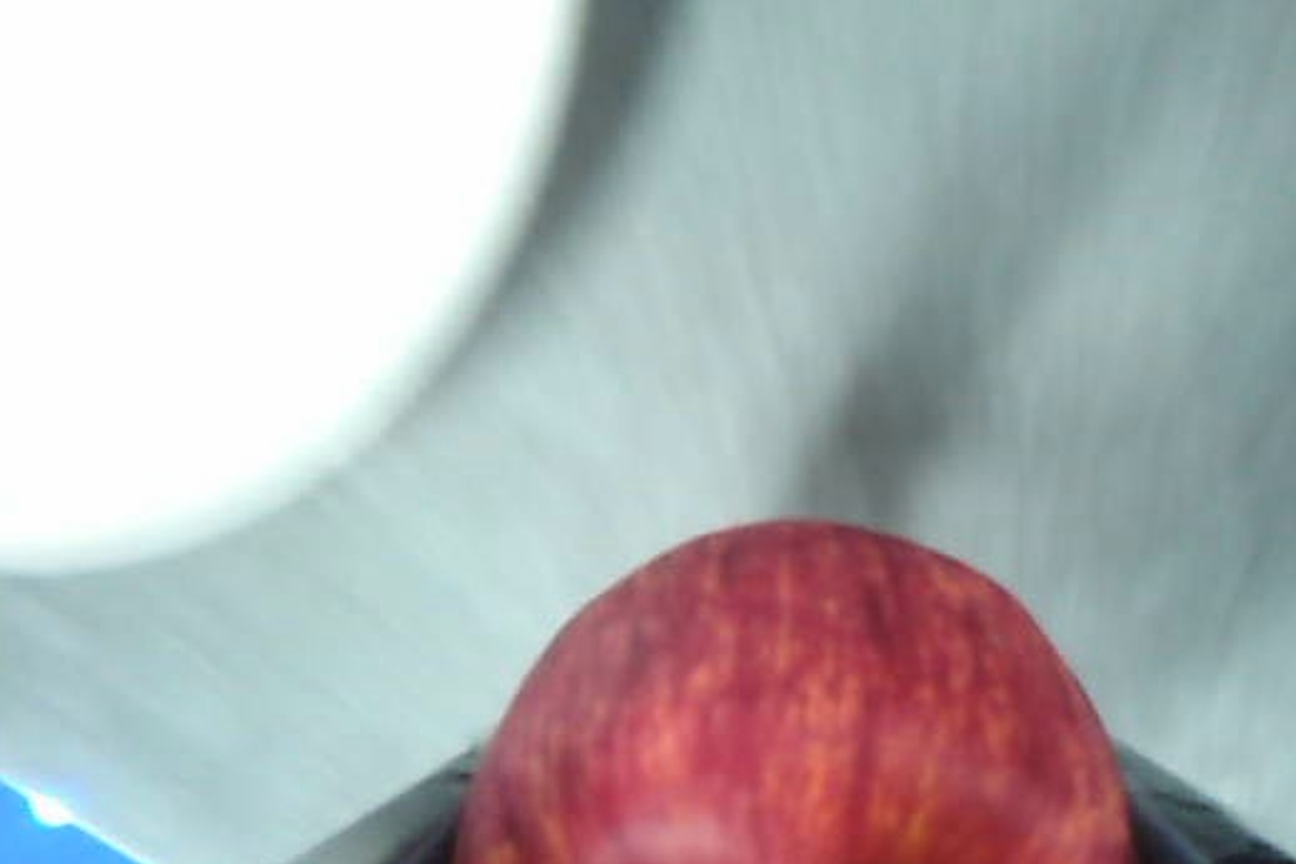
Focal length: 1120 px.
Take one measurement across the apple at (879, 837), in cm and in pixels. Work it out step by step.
Real size ~ 5.7 cm
Opposite edges: (460, 837), (1129, 837)
Size in the image = 1129 - 460 = 669 px
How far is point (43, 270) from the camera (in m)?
0.18
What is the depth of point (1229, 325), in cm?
16.8
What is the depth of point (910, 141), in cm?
16.6
